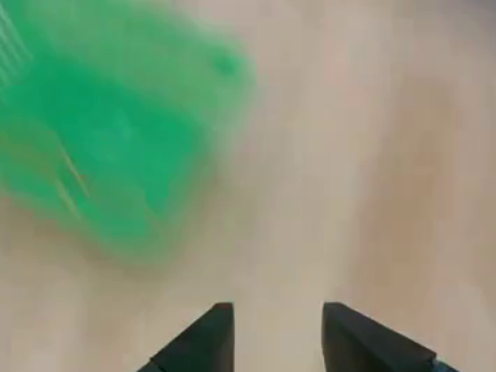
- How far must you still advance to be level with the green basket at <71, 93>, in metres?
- 0.185 metres
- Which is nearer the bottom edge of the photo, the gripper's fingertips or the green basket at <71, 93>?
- The gripper's fingertips
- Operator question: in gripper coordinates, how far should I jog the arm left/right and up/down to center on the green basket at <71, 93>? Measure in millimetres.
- Left 109 millimetres; up 53 millimetres
